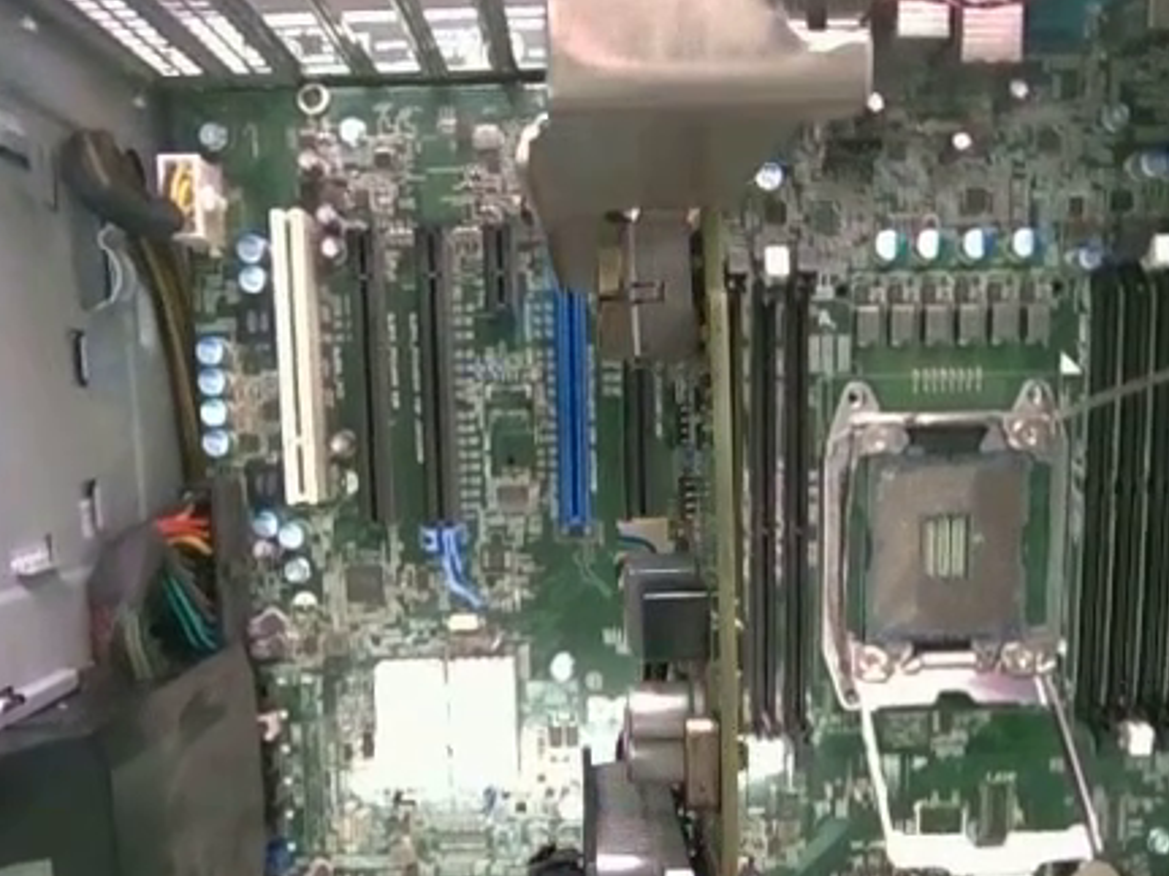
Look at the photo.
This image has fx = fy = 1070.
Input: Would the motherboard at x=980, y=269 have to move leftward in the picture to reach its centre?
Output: yes
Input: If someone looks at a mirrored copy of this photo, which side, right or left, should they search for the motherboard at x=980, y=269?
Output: left
